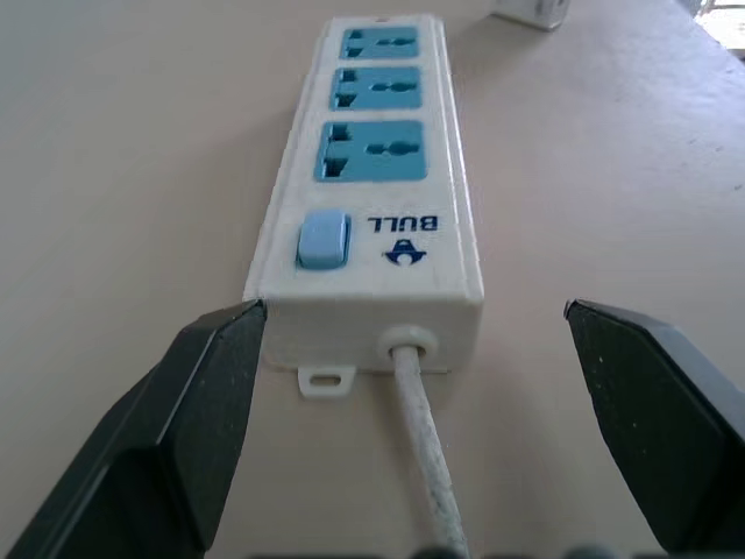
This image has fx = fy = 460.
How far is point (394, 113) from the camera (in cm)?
15.8
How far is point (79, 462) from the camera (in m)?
0.058
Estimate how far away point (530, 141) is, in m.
0.209
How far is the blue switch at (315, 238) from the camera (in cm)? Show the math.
True span ≈ 1.2 cm
Edge pixels: (299, 237), (347, 241)
Apparent span = √((347 − 299)² + (241 − 237)²) = 48 px
Depth = focal length × true span / apparent span = 460 × 1.2 / 48 = 11.5 cm
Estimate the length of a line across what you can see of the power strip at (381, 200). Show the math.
True span ≈ 5.7 cm
Edge pixels: (265, 218), (467, 187)
Apparent span = √((467 − 265)² + (218 − 187)²) = 204 px
